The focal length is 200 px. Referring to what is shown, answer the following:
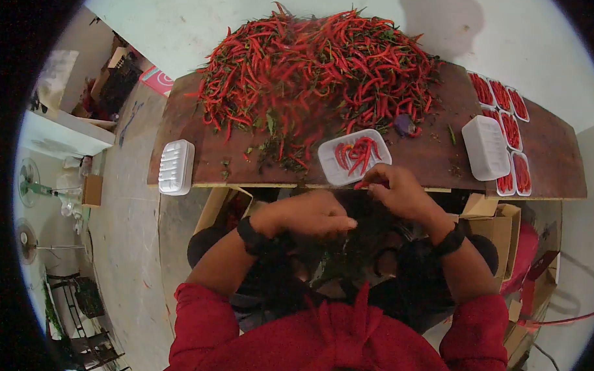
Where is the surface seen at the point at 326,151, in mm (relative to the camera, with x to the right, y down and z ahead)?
(59, -69, 397)

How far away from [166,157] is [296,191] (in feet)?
1.13

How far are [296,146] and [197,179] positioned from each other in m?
0.26

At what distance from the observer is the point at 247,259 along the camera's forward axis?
0.29 m

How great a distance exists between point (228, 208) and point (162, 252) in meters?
0.50

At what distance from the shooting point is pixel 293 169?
409 millimetres

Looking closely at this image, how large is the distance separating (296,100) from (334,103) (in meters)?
0.08

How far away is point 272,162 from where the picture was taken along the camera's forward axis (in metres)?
0.42

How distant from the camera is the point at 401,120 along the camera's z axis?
37.3cm

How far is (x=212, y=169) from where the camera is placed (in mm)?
453

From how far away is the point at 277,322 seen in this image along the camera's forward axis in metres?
0.30

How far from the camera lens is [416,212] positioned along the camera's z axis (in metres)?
0.24

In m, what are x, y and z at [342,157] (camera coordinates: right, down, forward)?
(0.090, -0.055, 0.388)

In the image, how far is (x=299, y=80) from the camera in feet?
1.28

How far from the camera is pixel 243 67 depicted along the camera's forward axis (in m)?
0.38

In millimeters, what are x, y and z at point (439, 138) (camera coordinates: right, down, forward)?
(318, -113, 362)

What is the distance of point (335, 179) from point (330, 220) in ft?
0.41
